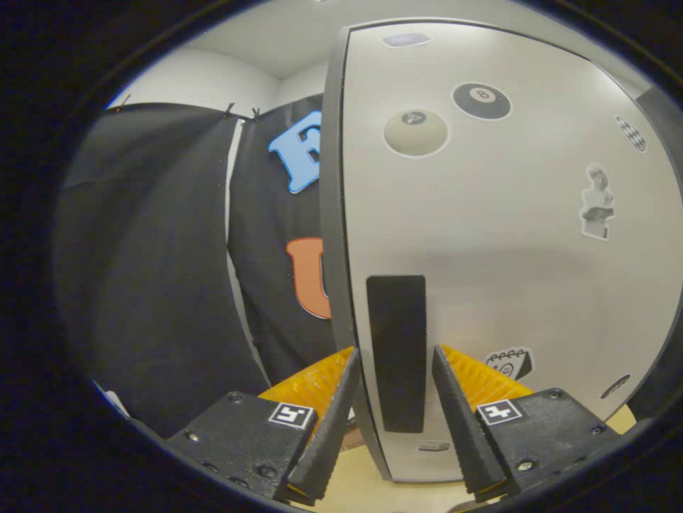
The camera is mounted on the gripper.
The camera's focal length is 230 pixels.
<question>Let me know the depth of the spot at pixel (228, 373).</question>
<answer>813mm</answer>
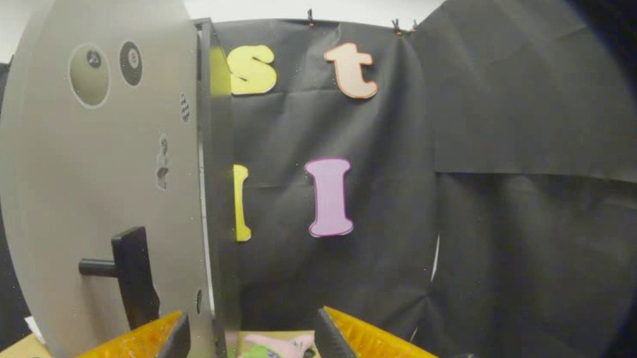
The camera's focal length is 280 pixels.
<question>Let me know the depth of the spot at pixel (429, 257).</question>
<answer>940mm</answer>
